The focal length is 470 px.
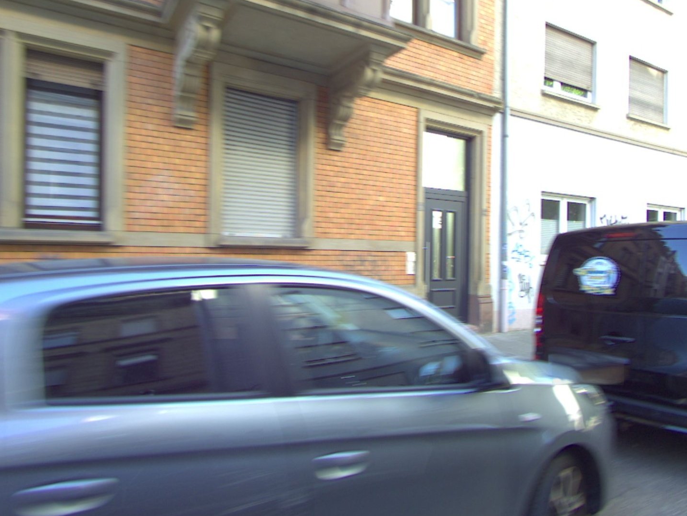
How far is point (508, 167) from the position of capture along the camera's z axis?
8889mm

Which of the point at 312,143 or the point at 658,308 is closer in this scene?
the point at 658,308

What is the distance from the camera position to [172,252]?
5.59 meters

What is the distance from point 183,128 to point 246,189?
43.3 inches

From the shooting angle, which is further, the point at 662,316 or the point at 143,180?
the point at 143,180

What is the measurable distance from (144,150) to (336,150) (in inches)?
103

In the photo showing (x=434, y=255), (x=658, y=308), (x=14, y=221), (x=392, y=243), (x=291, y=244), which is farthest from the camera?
(x=434, y=255)

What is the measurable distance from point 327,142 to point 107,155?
288cm

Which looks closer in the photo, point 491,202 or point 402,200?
point 402,200

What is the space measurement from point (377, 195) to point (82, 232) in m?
4.06

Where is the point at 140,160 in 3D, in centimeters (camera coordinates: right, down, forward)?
(-235, -108, 536)

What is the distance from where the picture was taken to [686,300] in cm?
339

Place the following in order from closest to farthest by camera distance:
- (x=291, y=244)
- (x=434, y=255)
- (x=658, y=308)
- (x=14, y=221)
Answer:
1. (x=658, y=308)
2. (x=14, y=221)
3. (x=291, y=244)
4. (x=434, y=255)

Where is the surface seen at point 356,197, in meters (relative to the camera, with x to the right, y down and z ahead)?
(0.19, -0.87, 7.01)

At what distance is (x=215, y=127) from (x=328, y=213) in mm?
1924

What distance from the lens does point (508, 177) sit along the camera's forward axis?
8.87 meters

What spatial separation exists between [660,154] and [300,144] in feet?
32.7

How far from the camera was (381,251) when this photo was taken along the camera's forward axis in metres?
7.31

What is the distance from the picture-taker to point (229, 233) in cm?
611

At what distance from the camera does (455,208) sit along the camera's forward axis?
8.41 meters

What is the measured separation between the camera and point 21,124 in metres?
5.02

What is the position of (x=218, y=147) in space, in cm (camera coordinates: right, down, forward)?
(-161, -137, 602)

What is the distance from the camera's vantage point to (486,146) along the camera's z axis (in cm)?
843
